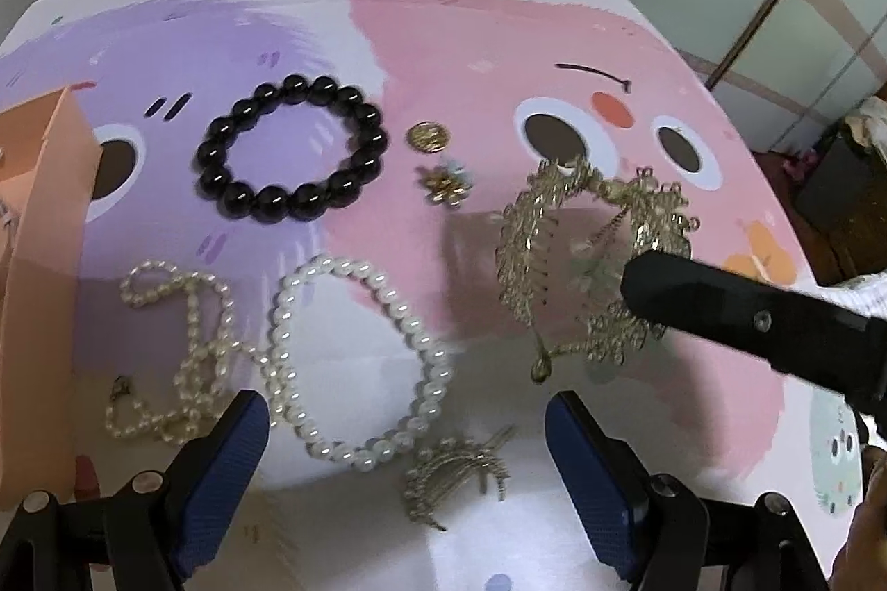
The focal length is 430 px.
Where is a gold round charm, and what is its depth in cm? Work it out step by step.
Location: (425, 135)
Edge pixels: (405, 137), (449, 137)
Span in pixels = 449 - 405 = 44 px
True span ≈ 2.2 cm
Distance = focal length · true span / span in pixels = 430 · 2.2 / 44 = 21.5 cm
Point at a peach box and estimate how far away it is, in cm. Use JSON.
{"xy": [43, 176], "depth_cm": 12.1}
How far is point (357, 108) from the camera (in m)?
0.194
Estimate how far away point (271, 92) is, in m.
0.191
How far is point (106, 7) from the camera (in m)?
0.235
